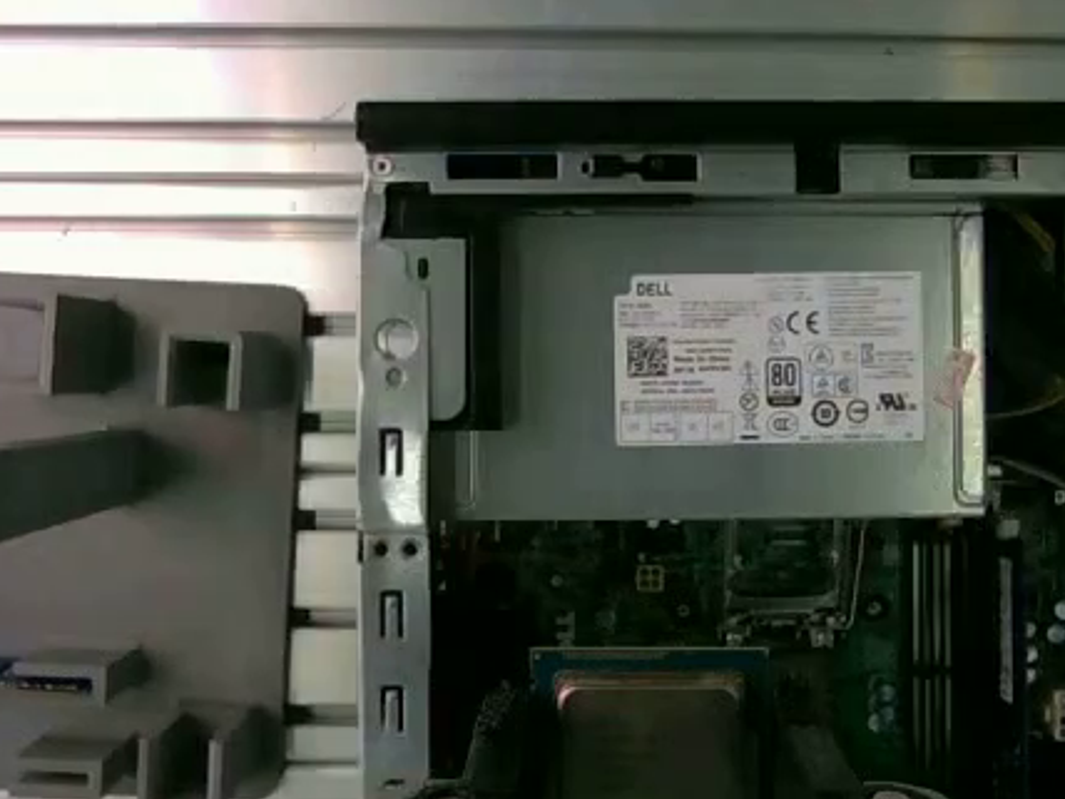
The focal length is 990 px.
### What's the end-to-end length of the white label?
approximately 0.077m

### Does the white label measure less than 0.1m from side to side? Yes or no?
yes

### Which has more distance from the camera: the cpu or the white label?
the white label

